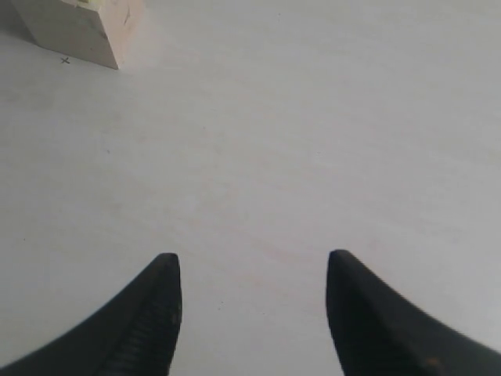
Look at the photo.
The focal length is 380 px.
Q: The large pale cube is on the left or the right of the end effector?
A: left
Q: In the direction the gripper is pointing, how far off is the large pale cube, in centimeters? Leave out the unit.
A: 25.2
